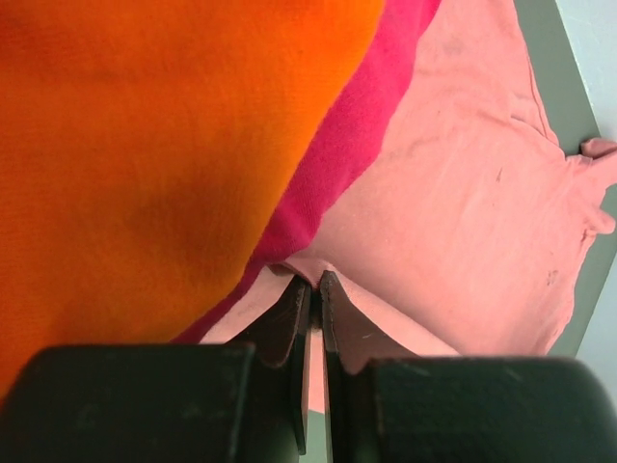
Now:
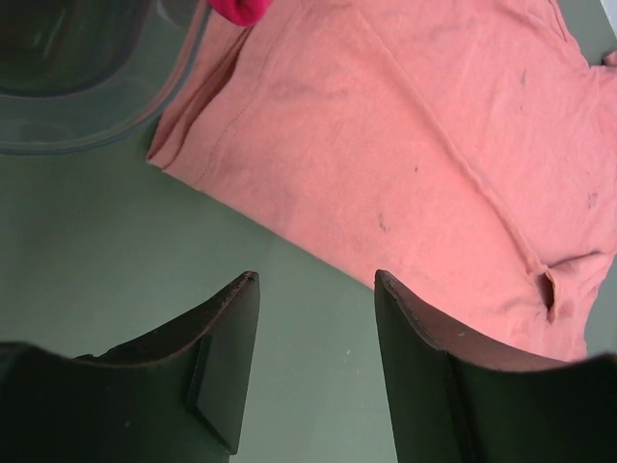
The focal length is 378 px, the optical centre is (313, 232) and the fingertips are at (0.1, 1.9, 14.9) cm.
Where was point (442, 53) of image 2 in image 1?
[418, 166]
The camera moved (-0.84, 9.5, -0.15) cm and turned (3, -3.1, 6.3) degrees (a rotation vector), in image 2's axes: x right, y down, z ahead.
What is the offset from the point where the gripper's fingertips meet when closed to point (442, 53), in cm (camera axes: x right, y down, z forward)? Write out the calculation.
In image 1: (418, 166)
Lens distortion: small
Corrected for the turn = (418, 166) rotated by (-3, 3.1, -6.3) degrees = (432, 173)
Disparity in y = 173 - 53 = 120 px
Pixels from centre = 173 - 232 = -59 px
Depth = (focal length * move down - pixels from centre * move ahead) / disparity = (378 * 9.5 - (-59) * (-0.15)) / 120 = (3591 - 8.85) / 120 = 3582.15 / 120 = 29.9 cm
Right of the camera ~ 10.3 cm
Down from the camera ~ -14.2 cm
From the fingertips = (right, down, depth) - fingertips = (10.3, -14.2, 29.9) - (0.1, 1.9, 14.9) = (10.2, -16.1, 15.0) cm
Between the fingers? no
